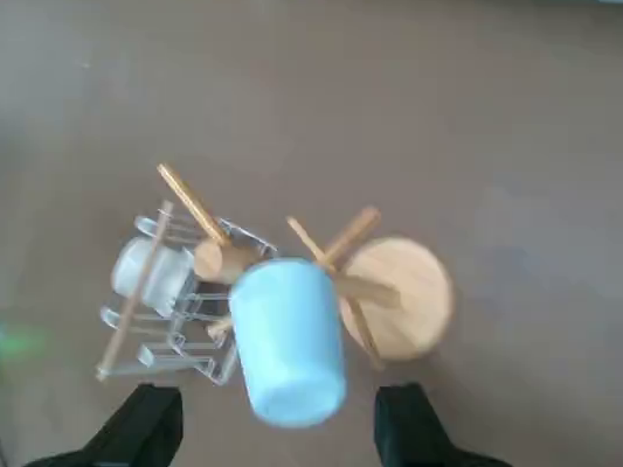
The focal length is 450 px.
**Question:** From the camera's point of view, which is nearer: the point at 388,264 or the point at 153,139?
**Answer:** the point at 388,264

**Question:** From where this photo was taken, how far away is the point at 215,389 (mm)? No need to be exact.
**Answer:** about 693 millimetres

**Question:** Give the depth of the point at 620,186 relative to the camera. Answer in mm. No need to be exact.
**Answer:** about 471 millimetres

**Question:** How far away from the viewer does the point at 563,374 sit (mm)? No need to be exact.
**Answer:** about 465 millimetres

